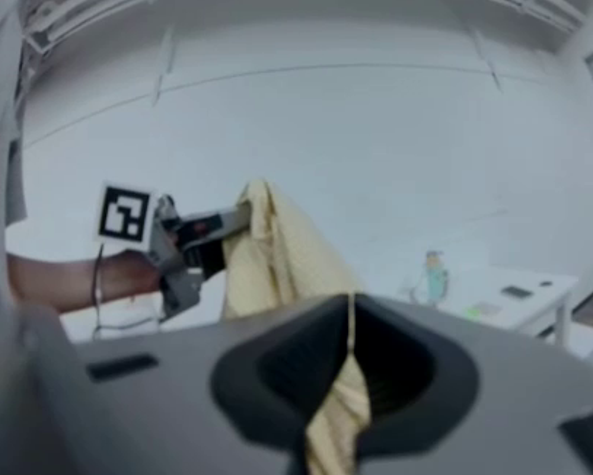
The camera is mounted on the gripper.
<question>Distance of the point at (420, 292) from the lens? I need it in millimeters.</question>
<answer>Roughly 993 millimeters</answer>
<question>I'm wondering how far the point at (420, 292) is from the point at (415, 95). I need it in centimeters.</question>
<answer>Roughly 117.1 centimeters</answer>
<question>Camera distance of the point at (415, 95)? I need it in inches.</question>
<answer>Roughly 40.6 inches</answer>
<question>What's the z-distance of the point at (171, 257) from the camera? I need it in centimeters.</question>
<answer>Roughly 24.6 centimeters</answer>
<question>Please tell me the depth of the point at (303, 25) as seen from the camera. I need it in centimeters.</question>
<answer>Roughly 112.2 centimeters</answer>
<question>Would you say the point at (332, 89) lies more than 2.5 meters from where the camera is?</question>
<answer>No</answer>
